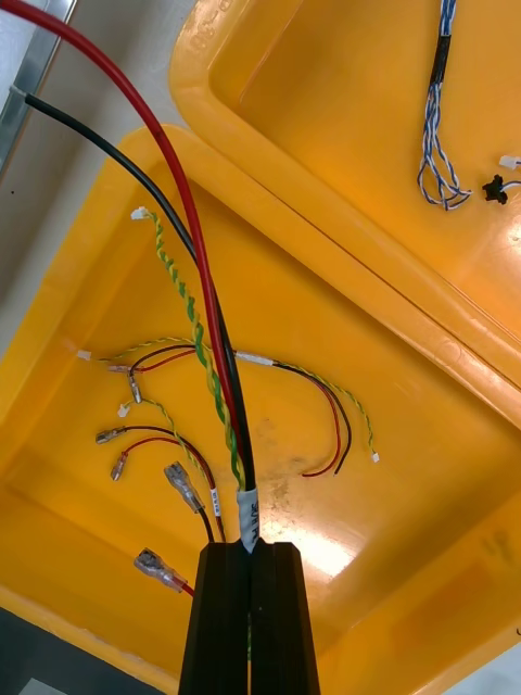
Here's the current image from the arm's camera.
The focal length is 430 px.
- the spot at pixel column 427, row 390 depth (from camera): 0.272 m.
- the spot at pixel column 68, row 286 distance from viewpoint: 0.195 m.
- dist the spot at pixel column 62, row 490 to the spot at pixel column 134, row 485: 0.056 m.
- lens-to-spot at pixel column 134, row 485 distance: 0.312 m.
